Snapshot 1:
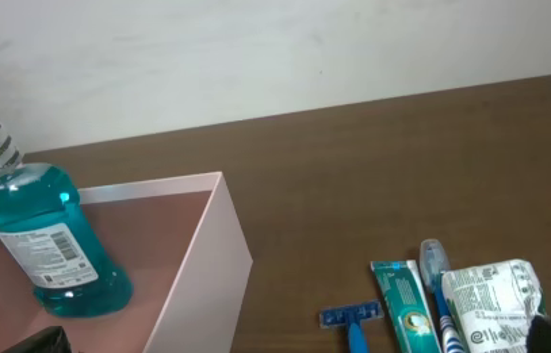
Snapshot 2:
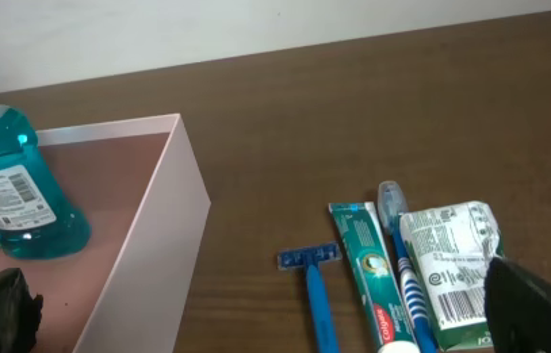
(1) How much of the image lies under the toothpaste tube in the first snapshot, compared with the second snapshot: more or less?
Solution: less
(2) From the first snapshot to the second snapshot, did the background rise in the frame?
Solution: yes
